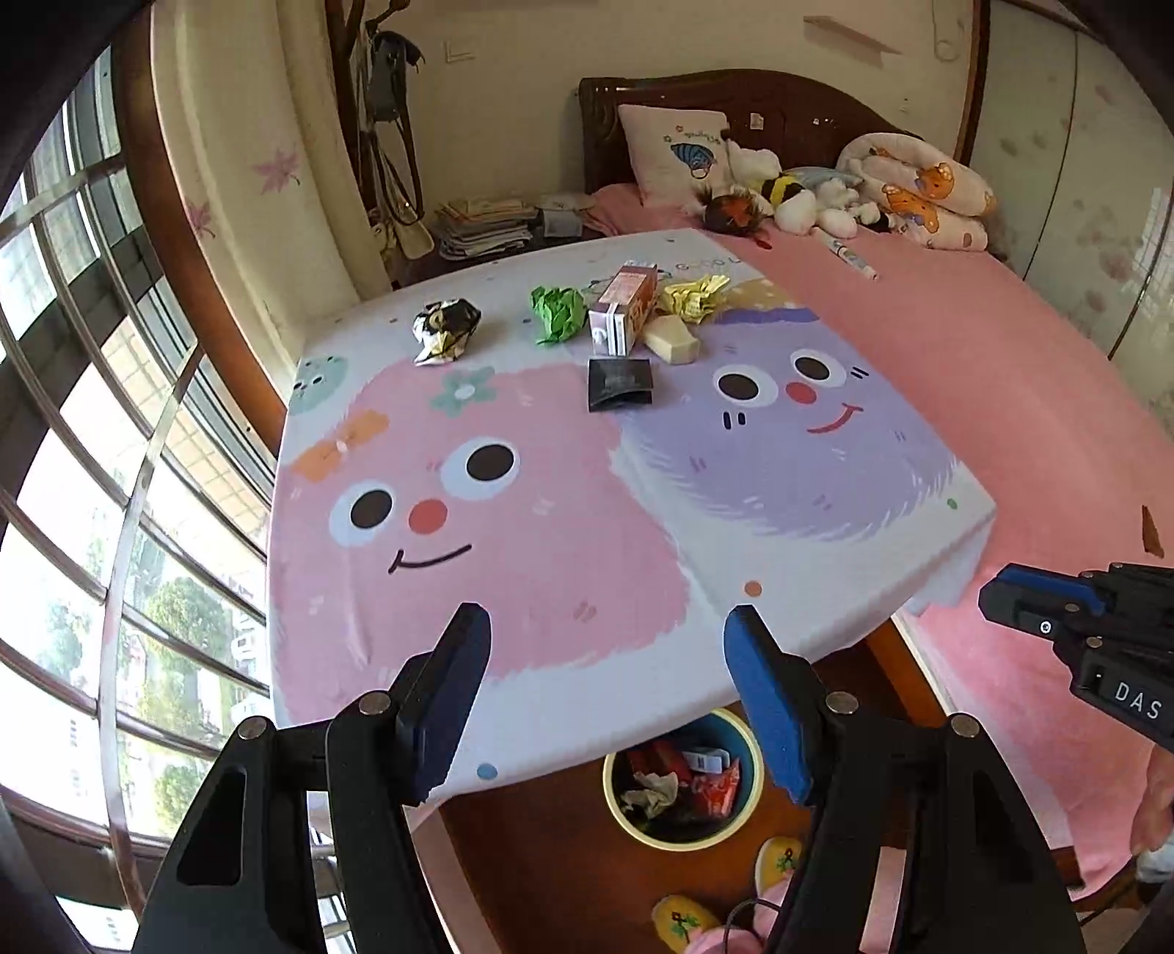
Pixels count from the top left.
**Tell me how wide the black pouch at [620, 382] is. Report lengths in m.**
0.063 m

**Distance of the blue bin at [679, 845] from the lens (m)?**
0.506 m

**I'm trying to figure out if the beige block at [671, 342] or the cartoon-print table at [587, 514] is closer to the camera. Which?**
the cartoon-print table

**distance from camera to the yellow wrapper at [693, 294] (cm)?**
46.7 cm

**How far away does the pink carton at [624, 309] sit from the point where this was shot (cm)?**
42.4 cm

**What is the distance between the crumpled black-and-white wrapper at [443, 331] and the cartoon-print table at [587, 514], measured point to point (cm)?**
26.8 cm

